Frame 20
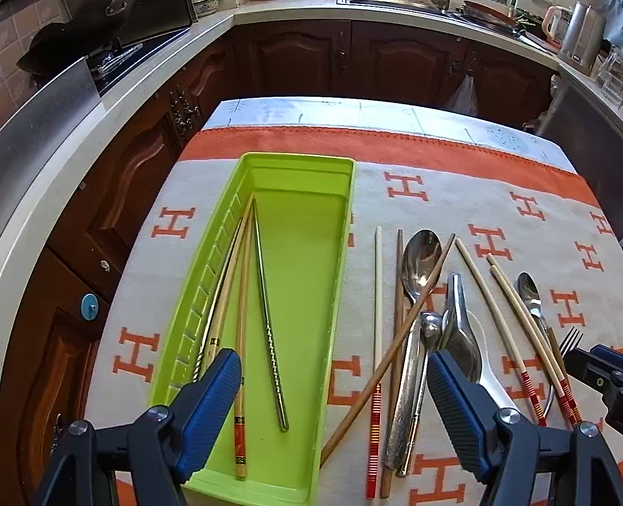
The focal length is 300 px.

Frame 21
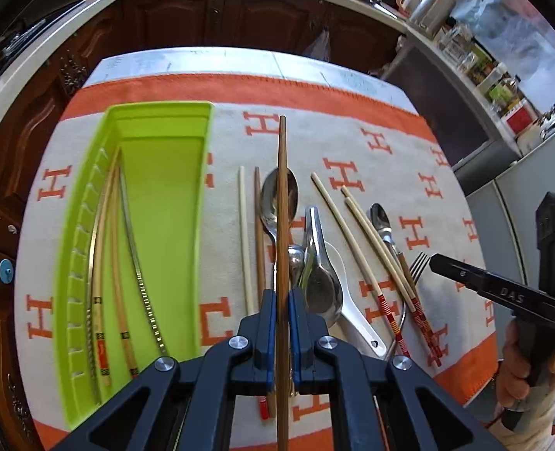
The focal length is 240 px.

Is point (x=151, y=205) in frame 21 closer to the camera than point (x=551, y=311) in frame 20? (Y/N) Y
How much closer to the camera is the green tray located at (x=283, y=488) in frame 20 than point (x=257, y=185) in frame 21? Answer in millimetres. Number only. 72
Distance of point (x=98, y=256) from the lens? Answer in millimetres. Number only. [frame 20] 355
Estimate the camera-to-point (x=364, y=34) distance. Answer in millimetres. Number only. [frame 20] 716
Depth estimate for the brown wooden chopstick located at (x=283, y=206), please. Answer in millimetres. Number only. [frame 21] 149
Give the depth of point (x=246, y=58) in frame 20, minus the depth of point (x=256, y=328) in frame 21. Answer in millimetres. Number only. 717
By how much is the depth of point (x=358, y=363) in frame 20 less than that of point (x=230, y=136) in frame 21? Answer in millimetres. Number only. 35
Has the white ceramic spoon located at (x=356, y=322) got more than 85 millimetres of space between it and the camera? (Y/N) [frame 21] Y
